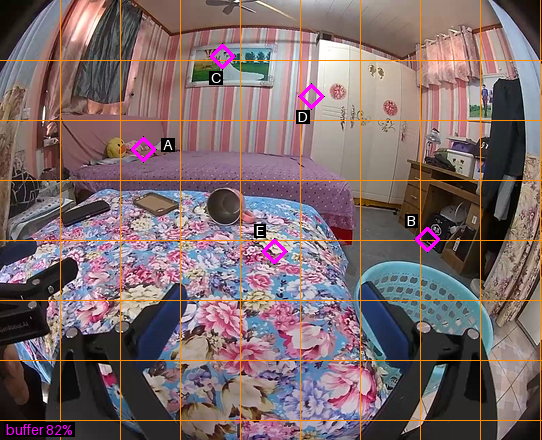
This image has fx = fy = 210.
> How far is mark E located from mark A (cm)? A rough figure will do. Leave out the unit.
261
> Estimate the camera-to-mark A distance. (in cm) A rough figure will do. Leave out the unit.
215
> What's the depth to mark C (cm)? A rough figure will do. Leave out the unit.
233
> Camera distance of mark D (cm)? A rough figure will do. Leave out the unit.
261
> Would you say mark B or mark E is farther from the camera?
mark B
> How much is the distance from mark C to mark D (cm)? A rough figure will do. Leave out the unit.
150
